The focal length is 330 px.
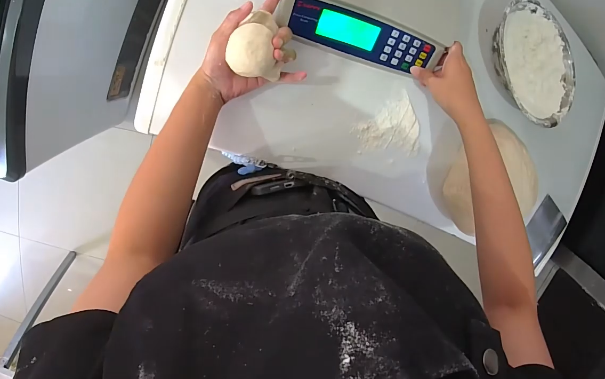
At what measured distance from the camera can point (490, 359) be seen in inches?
5.28

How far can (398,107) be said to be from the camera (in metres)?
0.448

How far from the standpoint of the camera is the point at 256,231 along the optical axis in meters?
0.166

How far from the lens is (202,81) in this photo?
0.348 metres

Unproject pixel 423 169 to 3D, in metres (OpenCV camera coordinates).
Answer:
(0.189, -0.037, 0.489)

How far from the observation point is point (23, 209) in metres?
1.102

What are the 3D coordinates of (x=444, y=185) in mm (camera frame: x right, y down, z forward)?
(231, -15, 498)

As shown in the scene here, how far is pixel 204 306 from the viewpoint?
0.132m

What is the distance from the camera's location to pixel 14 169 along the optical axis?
40.9 cm

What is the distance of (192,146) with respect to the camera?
330 mm

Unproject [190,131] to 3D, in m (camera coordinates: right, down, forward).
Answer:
(-0.114, -0.064, 0.328)

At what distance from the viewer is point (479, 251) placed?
335 millimetres
